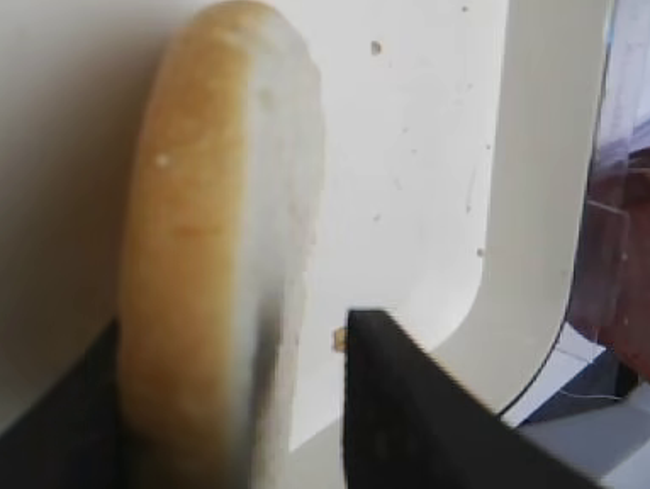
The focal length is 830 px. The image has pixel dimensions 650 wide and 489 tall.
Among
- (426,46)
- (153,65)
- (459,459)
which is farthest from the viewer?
(426,46)

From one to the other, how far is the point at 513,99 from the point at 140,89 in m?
0.12

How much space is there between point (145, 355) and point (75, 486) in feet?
0.06

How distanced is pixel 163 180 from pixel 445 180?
0.482ft

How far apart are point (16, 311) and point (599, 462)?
13.21 inches

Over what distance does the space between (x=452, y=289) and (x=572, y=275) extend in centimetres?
3.4

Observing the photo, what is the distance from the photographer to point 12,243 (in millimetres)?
135

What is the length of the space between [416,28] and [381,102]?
1.9 centimetres

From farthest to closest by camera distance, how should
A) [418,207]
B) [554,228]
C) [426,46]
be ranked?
[554,228]
[418,207]
[426,46]

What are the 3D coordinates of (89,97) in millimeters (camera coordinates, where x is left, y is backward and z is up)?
(39, -135, 24)

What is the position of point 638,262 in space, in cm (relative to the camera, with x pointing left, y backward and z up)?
(-9.0, -25.2, -0.5)

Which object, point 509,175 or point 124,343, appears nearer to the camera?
point 124,343

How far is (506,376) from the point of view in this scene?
25.5 centimetres

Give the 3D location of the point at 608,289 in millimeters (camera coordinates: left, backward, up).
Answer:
(-84, -260, -13)

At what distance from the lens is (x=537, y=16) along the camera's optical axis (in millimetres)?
215

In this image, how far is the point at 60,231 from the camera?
0.463 ft

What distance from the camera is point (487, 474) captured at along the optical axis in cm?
7.8

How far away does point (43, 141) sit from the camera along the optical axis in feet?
0.43

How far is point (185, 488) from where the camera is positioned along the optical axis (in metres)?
0.09

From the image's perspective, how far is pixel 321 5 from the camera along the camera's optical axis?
167 mm

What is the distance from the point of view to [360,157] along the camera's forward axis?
0.20 metres

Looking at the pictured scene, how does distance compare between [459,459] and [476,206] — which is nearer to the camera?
[459,459]

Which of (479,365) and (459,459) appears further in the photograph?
(479,365)
